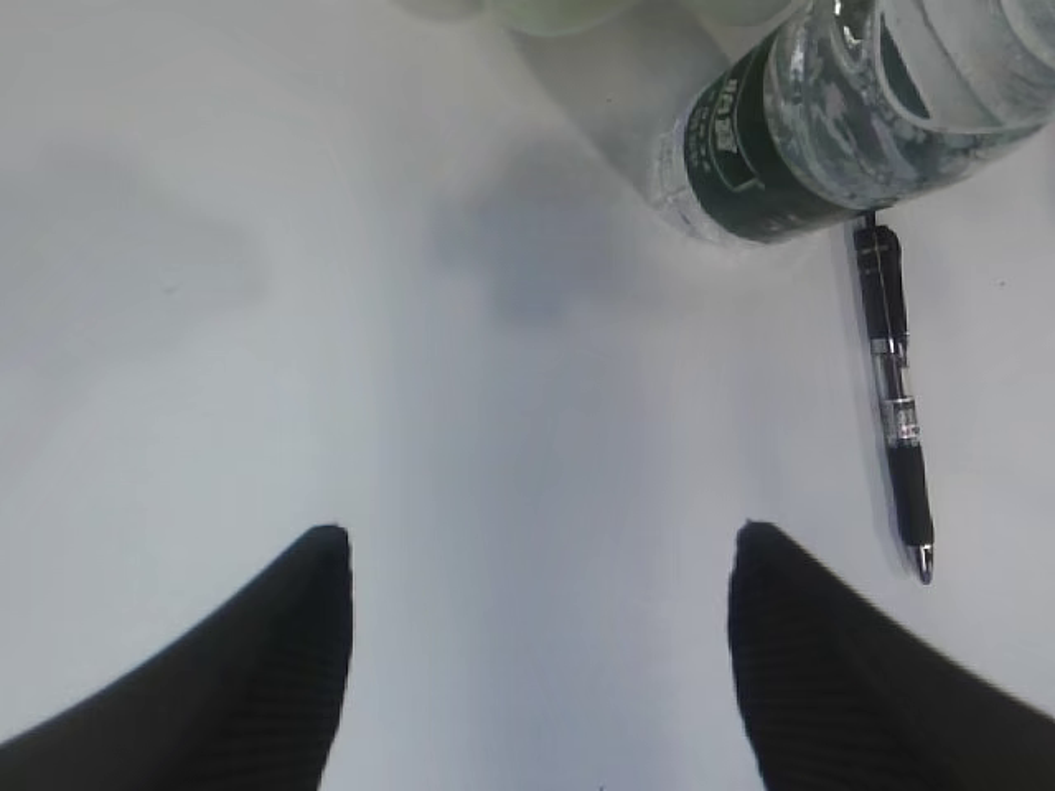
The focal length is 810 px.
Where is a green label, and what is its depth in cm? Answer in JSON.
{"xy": [745, 185], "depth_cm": 24.2}
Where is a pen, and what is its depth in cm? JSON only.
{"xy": [877, 246], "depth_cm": 30.7}
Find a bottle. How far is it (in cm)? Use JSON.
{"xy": [874, 102], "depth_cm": 18.5}
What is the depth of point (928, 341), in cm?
32.0
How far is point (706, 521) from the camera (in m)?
0.297
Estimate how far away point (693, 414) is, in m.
0.297
